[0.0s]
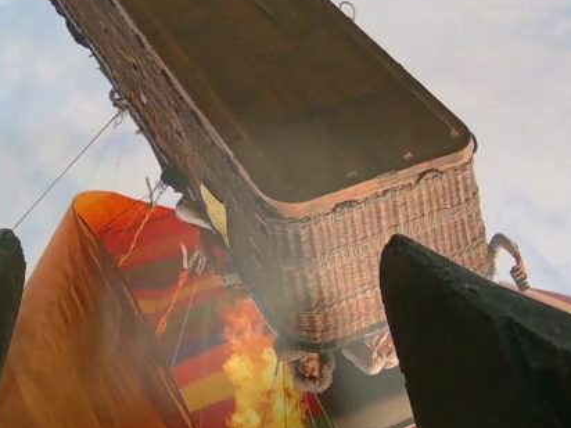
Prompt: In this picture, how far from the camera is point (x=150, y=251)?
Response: Measured from the camera, point (x=150, y=251) is 17.8 cm away.

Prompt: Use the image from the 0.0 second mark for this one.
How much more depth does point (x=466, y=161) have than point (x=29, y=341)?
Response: Relative to the camera, point (x=466, y=161) is deeper than point (x=29, y=341) by 4.4 cm.

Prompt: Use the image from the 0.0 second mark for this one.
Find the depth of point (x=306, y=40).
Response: The camera sees point (x=306, y=40) at a depth of 21.1 cm.

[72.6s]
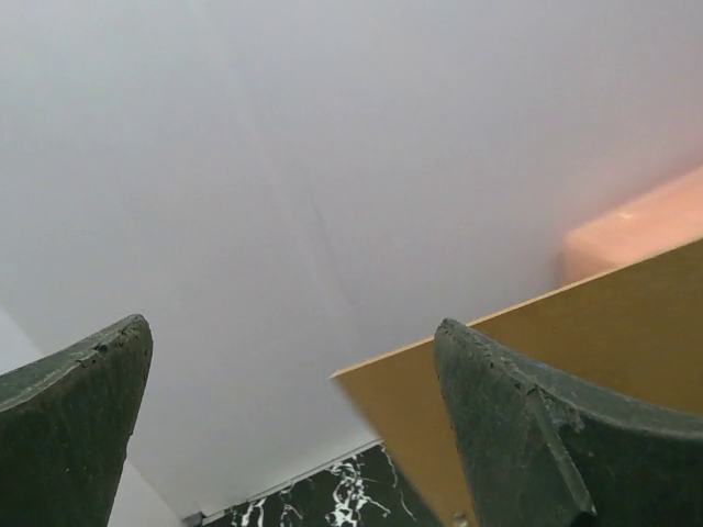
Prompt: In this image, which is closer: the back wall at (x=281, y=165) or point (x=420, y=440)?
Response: Of point (x=420, y=440) and the back wall at (x=281, y=165), the one nearer the lens is point (x=420, y=440).

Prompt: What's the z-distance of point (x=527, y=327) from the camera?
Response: Along the camera's viewing axis, point (x=527, y=327) is 20.7 cm out.

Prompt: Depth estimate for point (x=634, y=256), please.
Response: From the viewpoint of this photo, point (x=634, y=256) is 65.7 cm away.

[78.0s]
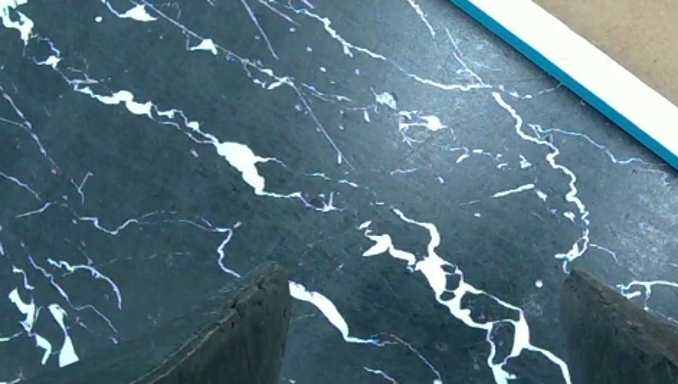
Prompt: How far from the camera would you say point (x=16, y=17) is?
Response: In camera coordinates, point (x=16, y=17) has a depth of 30.2 cm.

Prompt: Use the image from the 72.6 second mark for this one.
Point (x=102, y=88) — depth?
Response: Measured from the camera, point (x=102, y=88) is 52.4 cm away.

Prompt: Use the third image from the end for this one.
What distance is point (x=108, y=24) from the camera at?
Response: The camera depth at point (x=108, y=24) is 19.9 cm.

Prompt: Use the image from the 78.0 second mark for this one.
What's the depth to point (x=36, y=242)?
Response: The range from the camera to point (x=36, y=242) is 30.2 cm.

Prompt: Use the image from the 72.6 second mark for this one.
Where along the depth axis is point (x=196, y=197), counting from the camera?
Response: The picture puts point (x=196, y=197) at a depth of 59.7 cm.

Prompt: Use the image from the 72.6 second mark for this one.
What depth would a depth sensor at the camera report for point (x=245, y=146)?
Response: The distance between the camera and point (x=245, y=146) comes out to 59.4 cm.

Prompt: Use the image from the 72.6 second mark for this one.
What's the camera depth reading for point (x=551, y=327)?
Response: Looking through the camera, point (x=551, y=327) is about 20.7 cm away.

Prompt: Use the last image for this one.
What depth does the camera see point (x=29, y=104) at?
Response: Measured from the camera, point (x=29, y=104) is 30.1 cm away.

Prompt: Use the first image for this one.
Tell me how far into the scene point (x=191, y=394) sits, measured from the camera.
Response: The depth of point (x=191, y=394) is 16.8 cm.

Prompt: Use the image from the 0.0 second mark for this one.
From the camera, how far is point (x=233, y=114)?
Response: The estimated depth of point (x=233, y=114) from the camera is 19.7 cm.

